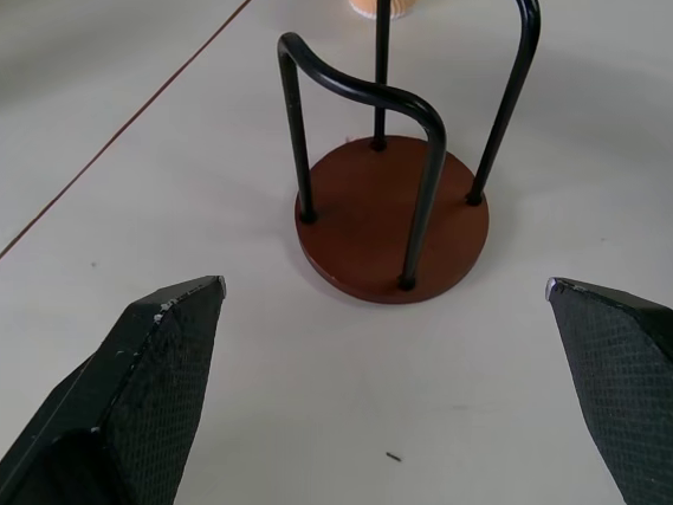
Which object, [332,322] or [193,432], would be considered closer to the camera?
[193,432]

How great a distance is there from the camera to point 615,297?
82mm

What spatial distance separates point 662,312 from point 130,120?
0.30m

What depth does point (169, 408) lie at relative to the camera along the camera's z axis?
7.1 centimetres

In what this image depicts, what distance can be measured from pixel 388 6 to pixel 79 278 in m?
0.20

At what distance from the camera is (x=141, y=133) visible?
285mm

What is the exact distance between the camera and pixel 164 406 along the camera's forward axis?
70 mm

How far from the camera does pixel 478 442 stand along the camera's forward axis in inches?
7.61

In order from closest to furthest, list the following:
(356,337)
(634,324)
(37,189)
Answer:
1. (634,324)
2. (356,337)
3. (37,189)

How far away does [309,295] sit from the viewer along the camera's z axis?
23.0 cm

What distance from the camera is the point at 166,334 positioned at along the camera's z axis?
7.1cm

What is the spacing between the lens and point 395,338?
219mm

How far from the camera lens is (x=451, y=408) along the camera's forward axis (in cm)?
20.1

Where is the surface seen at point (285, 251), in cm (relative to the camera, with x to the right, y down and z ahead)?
(-2.6, -0.1, 24.3)

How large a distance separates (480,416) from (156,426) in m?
0.16

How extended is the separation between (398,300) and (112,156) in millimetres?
187

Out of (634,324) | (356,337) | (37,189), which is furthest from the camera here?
(37,189)

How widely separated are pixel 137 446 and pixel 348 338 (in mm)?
160

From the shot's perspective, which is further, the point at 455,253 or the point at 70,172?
the point at 70,172

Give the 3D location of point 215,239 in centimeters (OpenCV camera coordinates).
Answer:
(-6.3, -0.7, 24.7)

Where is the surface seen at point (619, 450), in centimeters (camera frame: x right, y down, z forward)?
(4.7, 3.3, 7.7)

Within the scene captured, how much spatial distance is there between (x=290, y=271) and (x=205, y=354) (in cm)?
14.9

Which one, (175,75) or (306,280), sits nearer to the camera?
(306,280)
